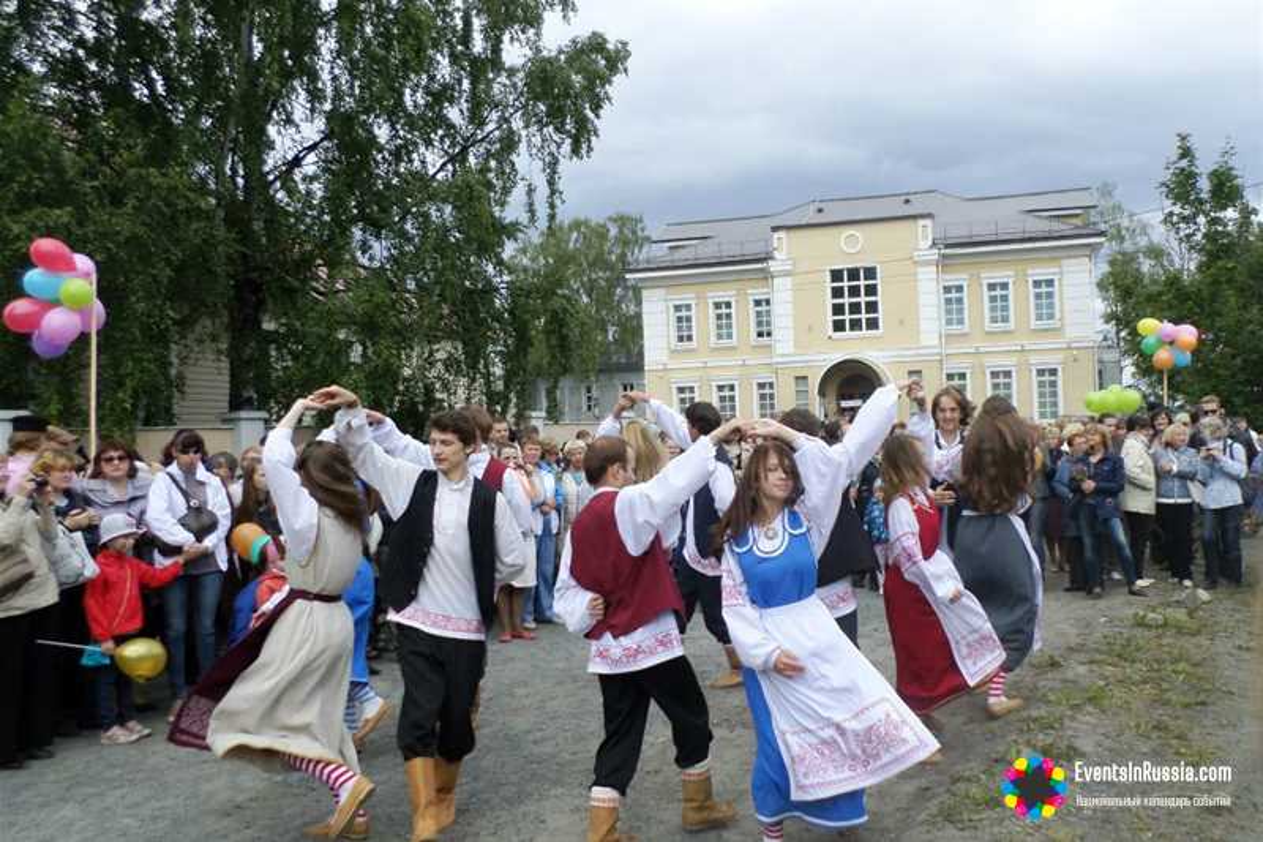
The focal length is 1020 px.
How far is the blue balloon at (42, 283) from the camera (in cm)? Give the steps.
Edge pixels: (21, 279), (60, 290)
Real size ≈ 35.9 cm
Size in the image = √((60 - 21)² + (290 - 279)²) = 41 px
Distance from the camera = focal length · real size / size in the image = 1020 · 35.9 / 41 = 893.1 cm
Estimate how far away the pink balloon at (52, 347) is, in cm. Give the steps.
Edge pixels: (30, 339), (66, 352)
Real size ≈ 35.6 cm
Size in the image = √((66 - 30)² + (352 - 339)²) = 38 px
Distance from the camera = focal length · real size / size in the image = 1020 · 35.6 / 38 = 955.6 cm
